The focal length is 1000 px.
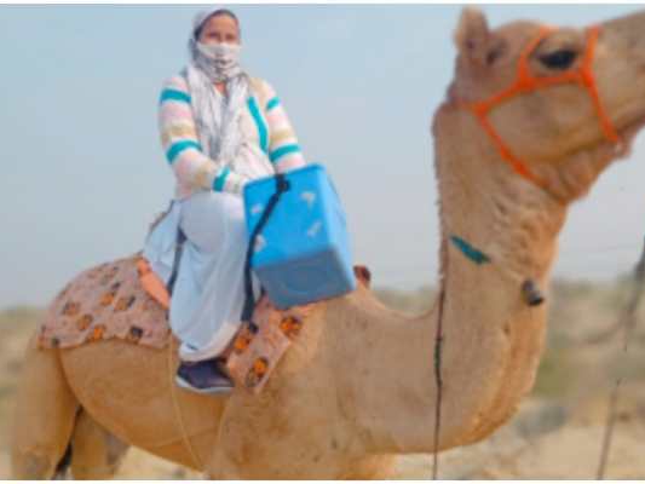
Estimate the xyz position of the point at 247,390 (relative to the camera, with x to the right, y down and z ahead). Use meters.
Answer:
(-0.29, 0.57, 3.88)

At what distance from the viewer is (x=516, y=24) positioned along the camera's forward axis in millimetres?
3407

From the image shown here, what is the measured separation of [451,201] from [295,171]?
58 centimetres

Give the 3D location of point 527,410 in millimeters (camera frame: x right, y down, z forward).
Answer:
(2487, 2053, 12199)

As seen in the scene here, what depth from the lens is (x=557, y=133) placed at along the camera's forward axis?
3.24 metres

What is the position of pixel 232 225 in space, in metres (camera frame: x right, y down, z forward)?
(-0.35, -0.06, 3.96)

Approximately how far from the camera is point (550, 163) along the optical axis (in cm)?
329

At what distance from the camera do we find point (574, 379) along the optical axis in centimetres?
1271

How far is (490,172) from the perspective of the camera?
340 centimetres

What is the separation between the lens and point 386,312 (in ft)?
12.9

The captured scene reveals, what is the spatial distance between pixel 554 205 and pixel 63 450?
293 cm

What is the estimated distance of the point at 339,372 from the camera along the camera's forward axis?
12.5 feet

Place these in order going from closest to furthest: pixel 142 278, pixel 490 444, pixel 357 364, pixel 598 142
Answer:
pixel 598 142 < pixel 357 364 < pixel 142 278 < pixel 490 444

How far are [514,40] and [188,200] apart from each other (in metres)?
1.51

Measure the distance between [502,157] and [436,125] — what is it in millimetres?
356

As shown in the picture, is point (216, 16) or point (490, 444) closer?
point (216, 16)

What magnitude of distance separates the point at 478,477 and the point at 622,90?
239 inches

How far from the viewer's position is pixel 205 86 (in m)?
4.25

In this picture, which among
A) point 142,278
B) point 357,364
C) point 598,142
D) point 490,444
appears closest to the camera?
point 598,142

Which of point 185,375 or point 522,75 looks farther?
point 185,375

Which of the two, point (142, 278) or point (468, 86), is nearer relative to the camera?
point (468, 86)

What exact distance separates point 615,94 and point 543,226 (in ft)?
1.57

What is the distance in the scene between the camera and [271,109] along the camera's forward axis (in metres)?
4.46
